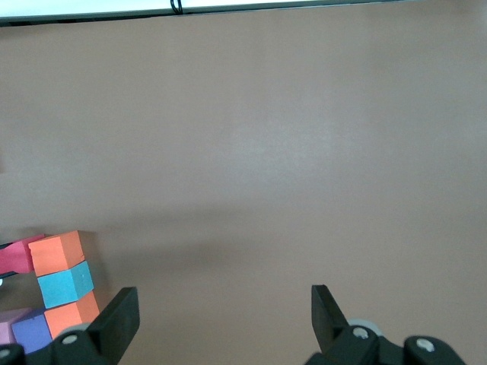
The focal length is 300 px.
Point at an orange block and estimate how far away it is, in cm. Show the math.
Location: (58, 252)
Edges: (52, 236), (61, 270)
Apparent size = √((61 - 52)² + (270 - 236)²) = 35 px
Physical size ≈ 6.2 cm
Depth = focal length × physical size / apparent size = 300 × 6.2 / 35 = 53.1 cm
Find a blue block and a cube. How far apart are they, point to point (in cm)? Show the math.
Blue block: at (65, 287), depth ≈ 52.4 cm
Cube: at (16, 258), depth ≈ 52.1 cm
Difference across the image ≈ 9.9 cm
Depth difference = 52.4 - 52.1 = 0.3 cm
Total distance = √(difference across the image² + depth difference²) = √(9.9² + 0.3²) = 9.9 cm
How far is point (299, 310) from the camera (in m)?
0.59
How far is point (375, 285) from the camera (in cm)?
59.8
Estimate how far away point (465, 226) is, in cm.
59.8
